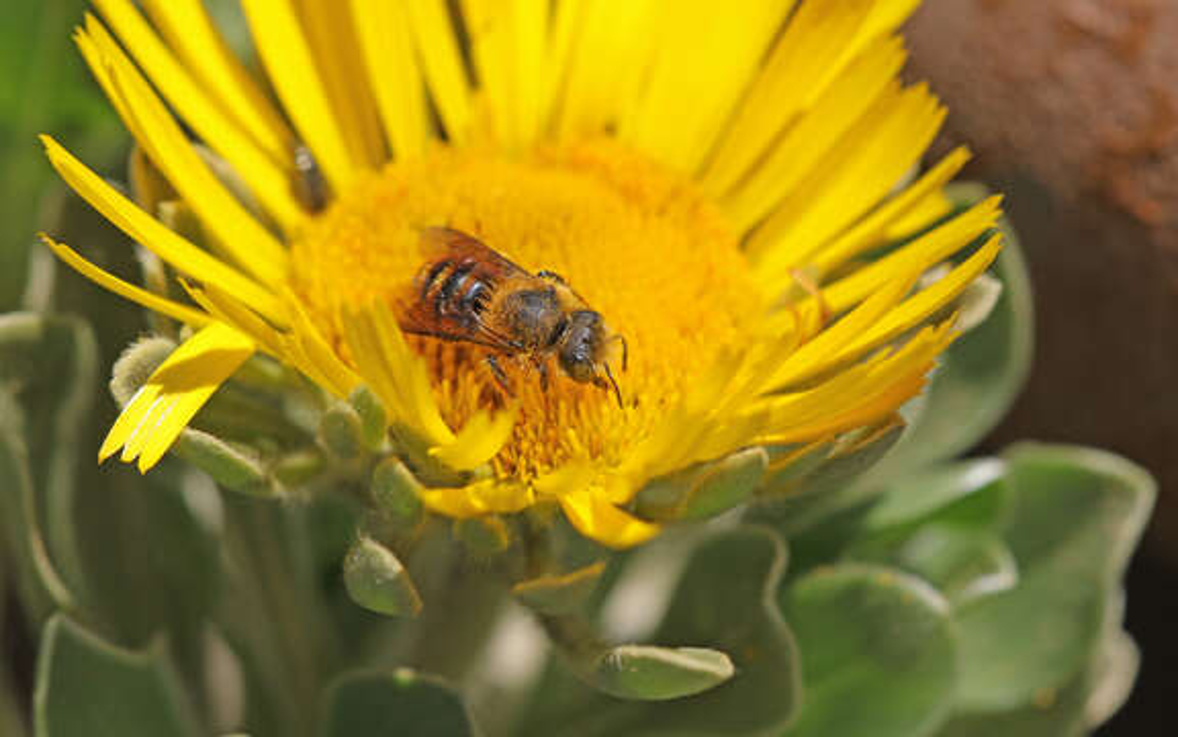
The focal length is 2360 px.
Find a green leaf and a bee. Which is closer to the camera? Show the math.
Green leaf: at (974, 367), depth ≈ 15.8 cm
Bee: at (508, 312), depth ≈ 13.0 cm
Comparison: 13.0 < 15.8
Closer: bee
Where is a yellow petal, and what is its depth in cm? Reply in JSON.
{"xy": [187, 166], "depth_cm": 13.2}
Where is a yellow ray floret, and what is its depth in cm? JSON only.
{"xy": [158, 234], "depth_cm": 12.7}
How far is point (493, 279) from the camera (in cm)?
13.4
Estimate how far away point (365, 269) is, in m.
0.14
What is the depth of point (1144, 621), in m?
0.18
